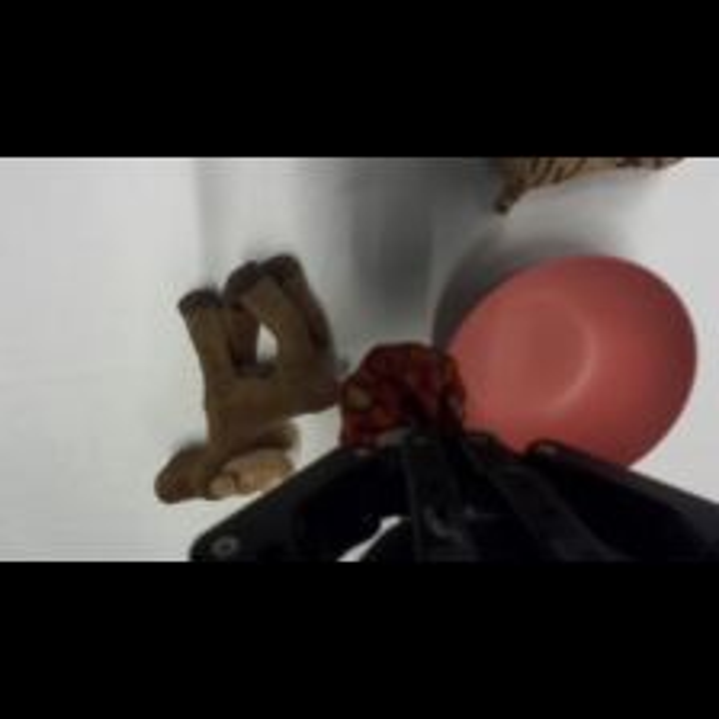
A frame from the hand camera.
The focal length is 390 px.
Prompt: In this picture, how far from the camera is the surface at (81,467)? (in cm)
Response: 36.8 cm.

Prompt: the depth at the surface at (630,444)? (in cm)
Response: 29.9 cm.

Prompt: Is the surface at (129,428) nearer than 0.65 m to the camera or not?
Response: Yes.

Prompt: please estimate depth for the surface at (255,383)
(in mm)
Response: 289 mm.

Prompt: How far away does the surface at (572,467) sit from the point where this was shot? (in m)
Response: 0.103 m.

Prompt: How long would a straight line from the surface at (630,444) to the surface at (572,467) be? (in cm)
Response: 25.1 cm.

